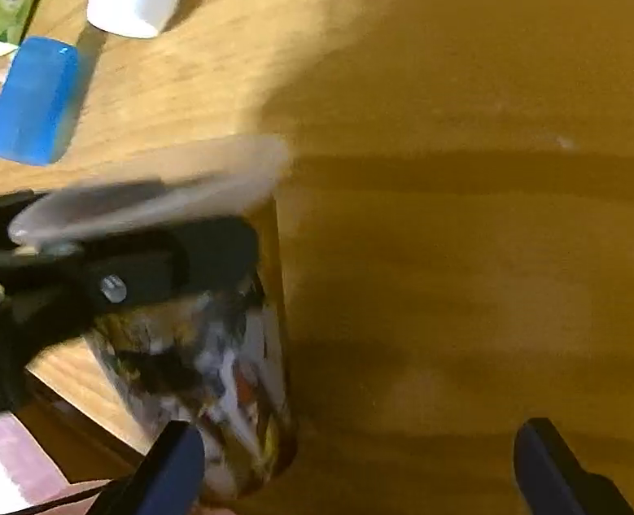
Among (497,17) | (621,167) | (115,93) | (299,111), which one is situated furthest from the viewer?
(115,93)

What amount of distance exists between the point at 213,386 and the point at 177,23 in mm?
240

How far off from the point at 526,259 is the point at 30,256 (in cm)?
14.0

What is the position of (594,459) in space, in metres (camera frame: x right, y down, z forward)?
(0.087, 0.063, 0.131)

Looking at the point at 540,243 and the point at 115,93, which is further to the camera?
the point at 115,93

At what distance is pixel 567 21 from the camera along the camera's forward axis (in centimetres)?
14.8

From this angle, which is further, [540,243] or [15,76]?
[15,76]

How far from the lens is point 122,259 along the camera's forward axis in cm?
9.9

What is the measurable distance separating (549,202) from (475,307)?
43 mm

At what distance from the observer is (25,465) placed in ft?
3.819

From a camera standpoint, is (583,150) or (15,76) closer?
(583,150)

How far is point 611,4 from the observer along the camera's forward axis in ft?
0.454

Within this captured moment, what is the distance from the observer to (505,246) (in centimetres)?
15.7

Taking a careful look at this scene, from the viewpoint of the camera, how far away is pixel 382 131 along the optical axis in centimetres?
19.0

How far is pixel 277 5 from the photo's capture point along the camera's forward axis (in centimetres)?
23.3

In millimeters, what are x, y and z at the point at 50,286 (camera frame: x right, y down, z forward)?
(-52, 5, 88)

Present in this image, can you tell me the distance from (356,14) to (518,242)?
123 mm

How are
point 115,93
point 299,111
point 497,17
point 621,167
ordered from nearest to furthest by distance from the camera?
point 621,167 < point 497,17 < point 299,111 < point 115,93

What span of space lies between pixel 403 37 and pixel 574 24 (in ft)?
0.226

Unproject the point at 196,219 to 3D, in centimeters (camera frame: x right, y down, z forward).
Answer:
(-2.9, -0.9, 11.8)

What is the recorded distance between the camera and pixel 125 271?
4.01 inches

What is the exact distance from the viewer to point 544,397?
0.474 feet

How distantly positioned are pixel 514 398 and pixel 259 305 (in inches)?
3.43
